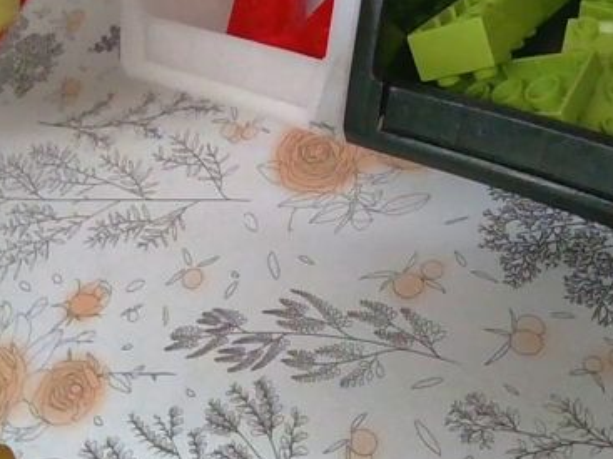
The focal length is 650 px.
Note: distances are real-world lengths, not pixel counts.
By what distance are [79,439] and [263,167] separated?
134 mm

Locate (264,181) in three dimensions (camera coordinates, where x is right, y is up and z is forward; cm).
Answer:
(-1.8, 2.1, 29.0)

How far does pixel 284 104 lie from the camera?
0.863ft

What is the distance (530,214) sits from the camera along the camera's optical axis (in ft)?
0.814

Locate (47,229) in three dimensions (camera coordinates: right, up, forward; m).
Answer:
(-0.120, 0.000, 0.309)

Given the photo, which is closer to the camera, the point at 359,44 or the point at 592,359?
the point at 592,359

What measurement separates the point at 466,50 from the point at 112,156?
0.178 meters

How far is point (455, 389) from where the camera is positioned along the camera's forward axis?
0.729 feet

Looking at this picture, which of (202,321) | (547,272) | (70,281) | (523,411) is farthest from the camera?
(70,281)

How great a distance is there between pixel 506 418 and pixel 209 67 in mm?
183

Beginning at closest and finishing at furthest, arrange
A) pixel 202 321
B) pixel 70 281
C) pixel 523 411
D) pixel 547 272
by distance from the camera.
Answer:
pixel 523 411 < pixel 547 272 < pixel 202 321 < pixel 70 281

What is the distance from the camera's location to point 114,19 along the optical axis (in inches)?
14.90

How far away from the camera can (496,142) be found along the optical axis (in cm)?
22.3

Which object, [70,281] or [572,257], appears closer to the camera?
[572,257]

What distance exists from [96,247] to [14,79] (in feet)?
0.463

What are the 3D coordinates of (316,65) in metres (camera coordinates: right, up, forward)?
(0.004, 0.064, 0.253)

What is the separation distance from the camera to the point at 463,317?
234 millimetres

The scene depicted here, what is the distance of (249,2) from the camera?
0.316m

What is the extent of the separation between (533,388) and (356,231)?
9.1 cm

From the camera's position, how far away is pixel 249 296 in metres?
0.262

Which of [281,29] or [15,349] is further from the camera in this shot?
[281,29]

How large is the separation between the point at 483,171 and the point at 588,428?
0.092 m

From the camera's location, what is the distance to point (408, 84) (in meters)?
0.237
